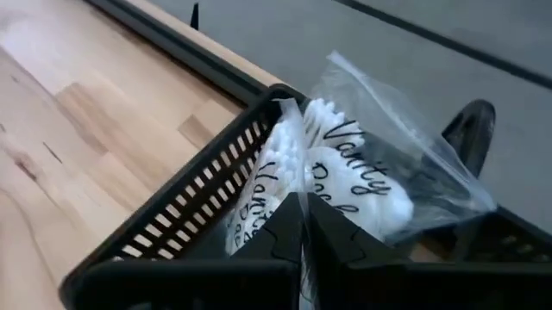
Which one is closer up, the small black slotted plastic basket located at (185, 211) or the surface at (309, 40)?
The small black slotted plastic basket located at (185, 211).

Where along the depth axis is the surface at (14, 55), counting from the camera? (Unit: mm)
Approx. 293 mm.

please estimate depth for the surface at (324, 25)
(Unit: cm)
Approx. 156.6 cm.

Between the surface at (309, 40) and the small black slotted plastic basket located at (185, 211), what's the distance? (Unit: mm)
Approx. 1518 mm.

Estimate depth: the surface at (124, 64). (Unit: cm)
Approx. 27.8 cm.

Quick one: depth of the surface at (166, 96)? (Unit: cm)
Approx. 25.4 cm.

